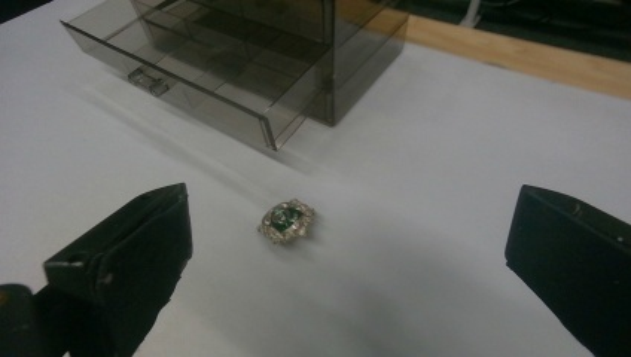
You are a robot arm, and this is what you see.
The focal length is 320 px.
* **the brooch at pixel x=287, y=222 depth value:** 20.7 centimetres.
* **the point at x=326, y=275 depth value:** 19.4 centimetres.
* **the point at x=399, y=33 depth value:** 30.1 centimetres.
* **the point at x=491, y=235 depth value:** 20.4 centimetres.
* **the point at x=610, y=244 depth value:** 6.2 centimetres.
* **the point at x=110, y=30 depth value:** 30.0 centimetres.
